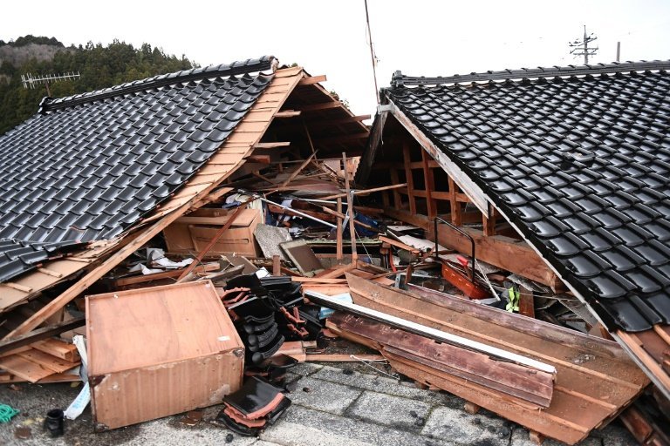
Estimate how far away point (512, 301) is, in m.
6.238
